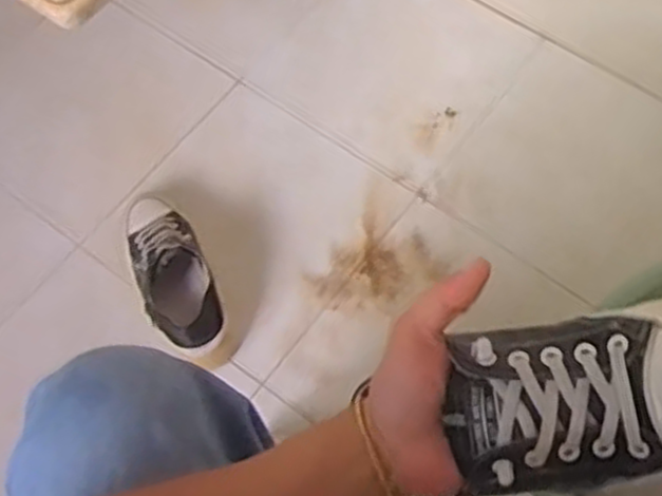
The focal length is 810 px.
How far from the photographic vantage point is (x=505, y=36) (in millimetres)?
1121

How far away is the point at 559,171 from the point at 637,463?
698mm

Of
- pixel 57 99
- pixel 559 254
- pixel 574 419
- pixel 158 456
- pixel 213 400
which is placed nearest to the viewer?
pixel 574 419

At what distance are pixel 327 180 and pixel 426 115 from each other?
0.164 metres

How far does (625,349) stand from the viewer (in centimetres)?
35.9

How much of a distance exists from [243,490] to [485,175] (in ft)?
2.353

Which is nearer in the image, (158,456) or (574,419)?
(574,419)

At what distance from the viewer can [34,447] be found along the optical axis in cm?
47.0

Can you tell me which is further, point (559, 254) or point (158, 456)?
point (559, 254)

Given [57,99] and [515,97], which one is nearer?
[515,97]

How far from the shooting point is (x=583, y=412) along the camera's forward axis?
1.192 feet

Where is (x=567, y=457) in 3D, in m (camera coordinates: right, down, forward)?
(0.111, 0.098, 0.369)

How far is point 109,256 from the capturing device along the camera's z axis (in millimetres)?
1086

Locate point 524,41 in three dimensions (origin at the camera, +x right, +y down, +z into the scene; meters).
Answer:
(0.271, -0.291, 1.110)

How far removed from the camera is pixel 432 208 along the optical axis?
1.034m

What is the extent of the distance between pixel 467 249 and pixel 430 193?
0.095m

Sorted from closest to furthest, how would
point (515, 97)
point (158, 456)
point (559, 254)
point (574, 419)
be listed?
point (574, 419) < point (158, 456) < point (559, 254) < point (515, 97)

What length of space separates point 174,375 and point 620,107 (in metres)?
0.740

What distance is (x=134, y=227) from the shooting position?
1026mm

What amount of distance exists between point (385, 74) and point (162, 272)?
41.9 centimetres

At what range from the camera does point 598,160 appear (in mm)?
999

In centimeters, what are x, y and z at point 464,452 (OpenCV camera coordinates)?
(6.4, 9.8, 38.3)

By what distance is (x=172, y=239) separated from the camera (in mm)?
961
